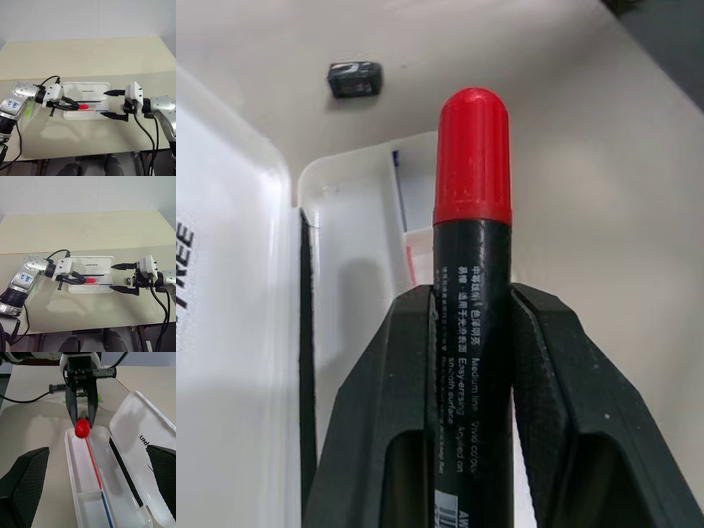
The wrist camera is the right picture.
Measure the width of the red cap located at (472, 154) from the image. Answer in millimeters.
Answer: Roughly 17 millimeters.
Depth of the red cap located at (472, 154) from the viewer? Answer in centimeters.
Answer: Roughly 9.7 centimeters.
